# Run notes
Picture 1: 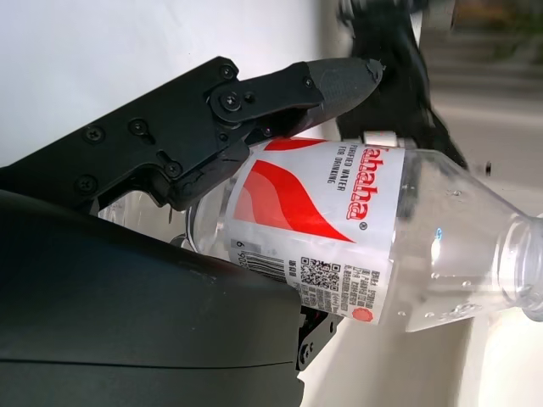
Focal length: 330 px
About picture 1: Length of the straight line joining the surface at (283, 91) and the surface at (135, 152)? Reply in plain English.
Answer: About 42 millimetres apart.
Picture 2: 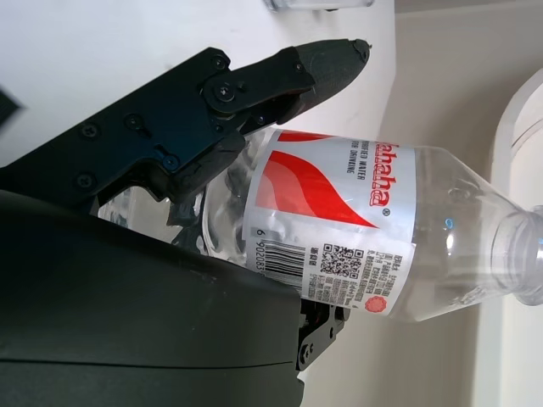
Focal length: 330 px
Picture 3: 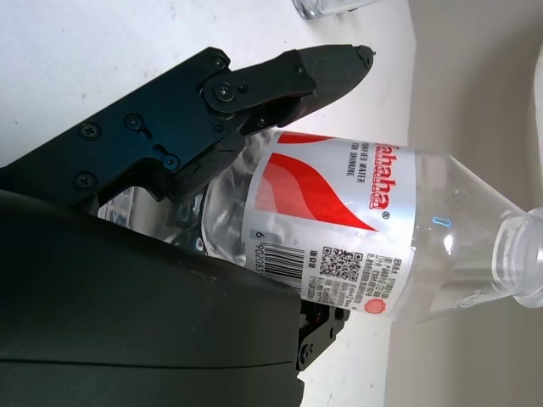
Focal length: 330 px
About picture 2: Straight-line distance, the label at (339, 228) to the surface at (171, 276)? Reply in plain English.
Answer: I get 47 millimetres.
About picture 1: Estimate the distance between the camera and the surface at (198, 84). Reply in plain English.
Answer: About 82 millimetres from the camera.
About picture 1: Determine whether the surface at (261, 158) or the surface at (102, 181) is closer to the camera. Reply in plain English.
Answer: I'd say the surface at (102, 181).
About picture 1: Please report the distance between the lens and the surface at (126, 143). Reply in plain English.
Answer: Estimated at 72 millimetres.
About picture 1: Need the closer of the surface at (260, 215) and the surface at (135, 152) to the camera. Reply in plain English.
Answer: That's the surface at (135, 152).
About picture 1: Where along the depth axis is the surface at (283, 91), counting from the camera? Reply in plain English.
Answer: Looks like 90 millimetres.
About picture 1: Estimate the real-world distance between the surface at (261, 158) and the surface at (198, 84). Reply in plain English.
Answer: Estimated: 29 millimetres.
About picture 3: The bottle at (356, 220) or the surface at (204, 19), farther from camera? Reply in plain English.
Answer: The surface at (204, 19) is the more distant one.
